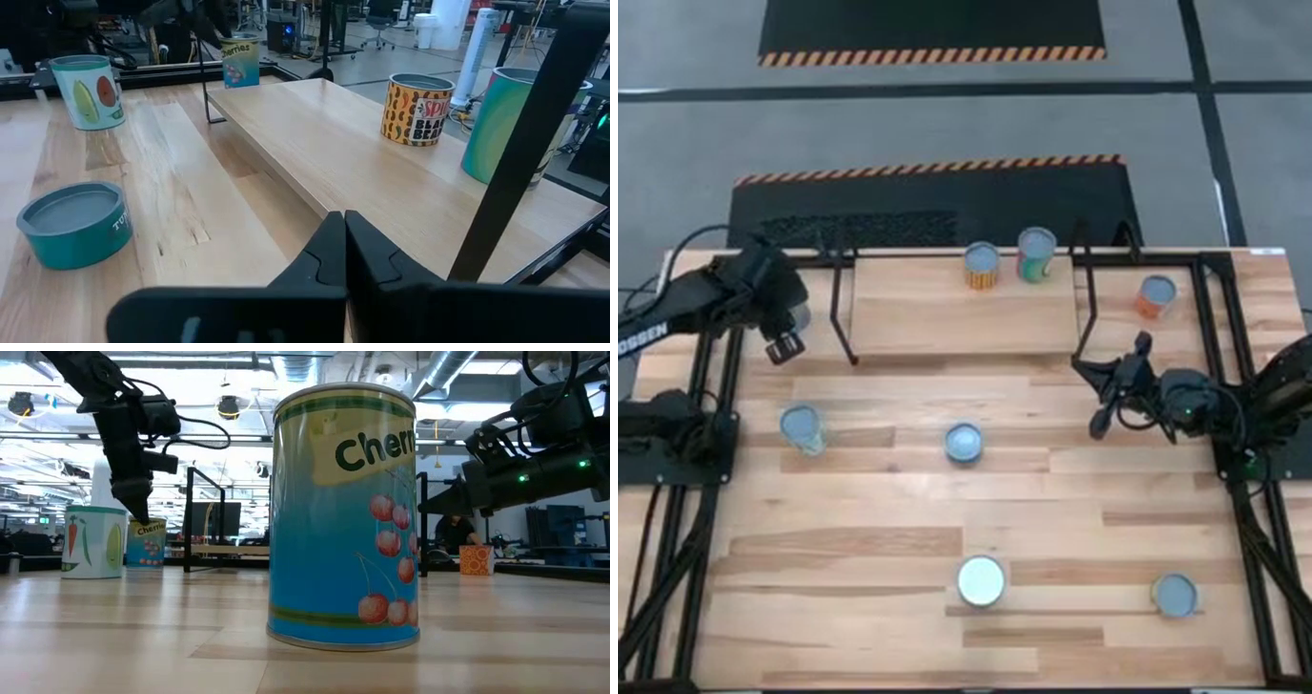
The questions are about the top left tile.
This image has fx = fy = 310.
1. Can I get the width of the orange-and-black can at (418,109) (centimeters)? Don't use digits.
Six centimetres.
2. between the green can at (501,120) and the orange-and-black can at (418,109) which is further from camera
The orange-and-black can.
3. If I drew a straight line from the shelf at (315,133) to the vegetable can at (88,91), how long would it be (centimeters)? Don't use digits.
Thirty centimetres.
4. wondering how long the vegetable can at (88,91) is
(Unit: centimeters) Don't use digits.
Eleven centimetres.
